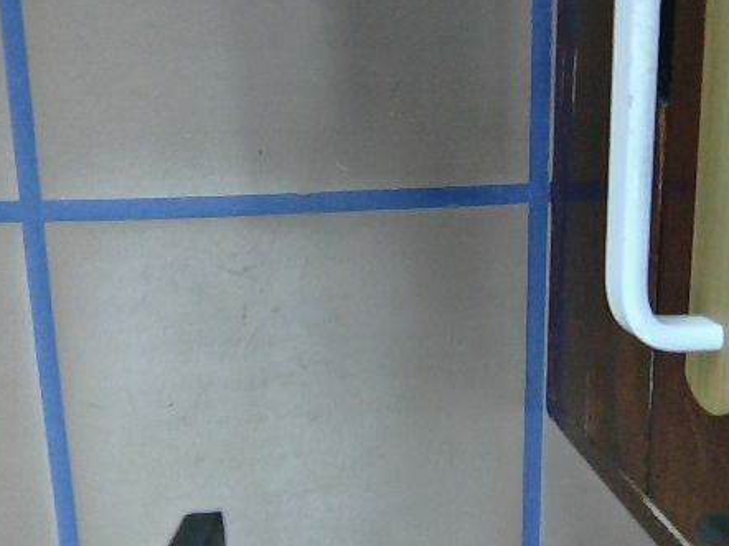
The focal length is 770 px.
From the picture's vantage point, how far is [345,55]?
363 mm

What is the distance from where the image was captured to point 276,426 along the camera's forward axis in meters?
0.402

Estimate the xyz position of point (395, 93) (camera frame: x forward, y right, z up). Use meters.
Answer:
(0.368, 0.015, 0.086)

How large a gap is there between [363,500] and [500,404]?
90 millimetres

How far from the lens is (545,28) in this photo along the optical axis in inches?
14.38

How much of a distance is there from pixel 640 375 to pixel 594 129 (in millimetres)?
107

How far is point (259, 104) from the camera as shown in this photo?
1.200ft

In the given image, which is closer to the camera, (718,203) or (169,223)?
(718,203)

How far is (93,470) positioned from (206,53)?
0.218 m

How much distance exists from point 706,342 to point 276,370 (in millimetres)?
229

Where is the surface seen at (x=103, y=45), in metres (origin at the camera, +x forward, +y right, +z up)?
(0.356, -0.119, 0.104)

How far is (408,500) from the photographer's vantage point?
41.7cm

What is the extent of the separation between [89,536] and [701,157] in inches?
13.86

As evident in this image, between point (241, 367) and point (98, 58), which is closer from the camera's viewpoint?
point (98, 58)

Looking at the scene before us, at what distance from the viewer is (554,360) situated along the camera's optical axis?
38.8 centimetres

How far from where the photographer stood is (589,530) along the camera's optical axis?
0.430 meters

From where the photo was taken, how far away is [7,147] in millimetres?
363

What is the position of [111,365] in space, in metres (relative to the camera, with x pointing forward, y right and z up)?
(0.389, -0.126, -0.046)

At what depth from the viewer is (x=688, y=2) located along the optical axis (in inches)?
8.90

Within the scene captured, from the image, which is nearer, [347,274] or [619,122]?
[619,122]

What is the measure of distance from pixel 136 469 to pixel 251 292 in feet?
0.368

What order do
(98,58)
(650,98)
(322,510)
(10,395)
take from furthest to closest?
(322,510) > (10,395) > (98,58) > (650,98)

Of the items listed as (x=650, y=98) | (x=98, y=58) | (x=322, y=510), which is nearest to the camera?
(x=650, y=98)
